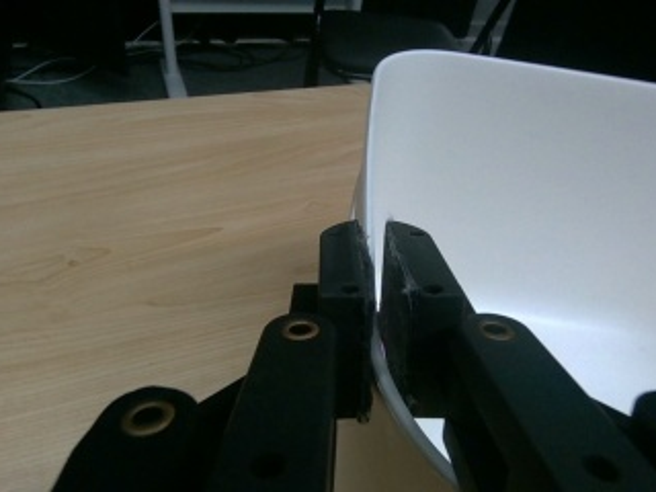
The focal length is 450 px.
Give an estimate of the distance between the surface at (210, 187) and the surface at (595, 162).
roughly 253 millimetres
Please determine how far apart the surface at (203, 85) and the surface at (519, 42) are.
roughly 1143 millimetres
Estimate the camera's range to the surface at (525, 353).
roughly 65 millimetres
Of the two, the surface at (210, 187) and the surface at (13, 335), which one is farther back?
the surface at (210, 187)
